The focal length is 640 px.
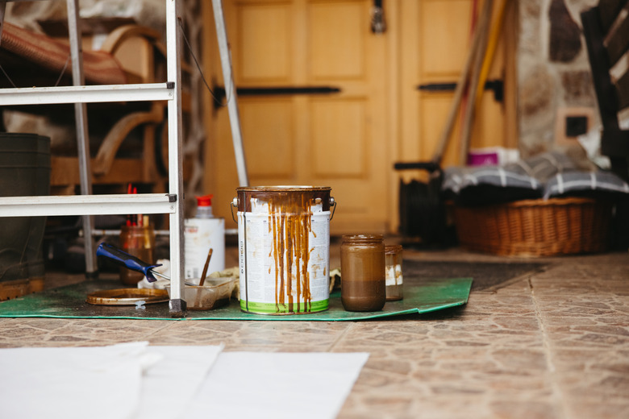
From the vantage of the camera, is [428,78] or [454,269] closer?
[454,269]

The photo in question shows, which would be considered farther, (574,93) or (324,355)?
(574,93)

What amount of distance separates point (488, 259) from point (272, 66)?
1.85 meters

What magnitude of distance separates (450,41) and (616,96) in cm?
132

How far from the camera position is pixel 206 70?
3852 mm

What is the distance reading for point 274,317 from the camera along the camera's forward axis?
1.47 meters

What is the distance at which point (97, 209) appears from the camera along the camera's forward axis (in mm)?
1514

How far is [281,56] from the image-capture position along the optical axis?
3.85 m

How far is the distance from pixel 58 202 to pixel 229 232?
0.61 metres

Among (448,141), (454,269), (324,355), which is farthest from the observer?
(448,141)

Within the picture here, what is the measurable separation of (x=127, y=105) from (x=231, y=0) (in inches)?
54.9

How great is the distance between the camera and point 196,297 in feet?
5.27

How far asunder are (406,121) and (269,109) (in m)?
0.82

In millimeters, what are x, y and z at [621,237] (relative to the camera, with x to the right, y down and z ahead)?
(1452, 132, 3049)

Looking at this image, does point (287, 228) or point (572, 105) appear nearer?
point (287, 228)

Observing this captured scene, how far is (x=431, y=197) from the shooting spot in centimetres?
310

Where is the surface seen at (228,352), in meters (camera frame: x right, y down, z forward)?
(-0.16, 0.26, 1.18)

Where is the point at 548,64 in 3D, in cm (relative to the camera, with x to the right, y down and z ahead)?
(124, -77, 341)

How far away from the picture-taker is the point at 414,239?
3.39 meters

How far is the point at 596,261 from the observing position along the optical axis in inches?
102

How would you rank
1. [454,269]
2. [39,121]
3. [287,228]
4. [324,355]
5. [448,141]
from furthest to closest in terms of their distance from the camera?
1. [448,141]
2. [39,121]
3. [454,269]
4. [287,228]
5. [324,355]

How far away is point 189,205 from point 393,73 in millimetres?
1400

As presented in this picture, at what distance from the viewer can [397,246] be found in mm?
1684
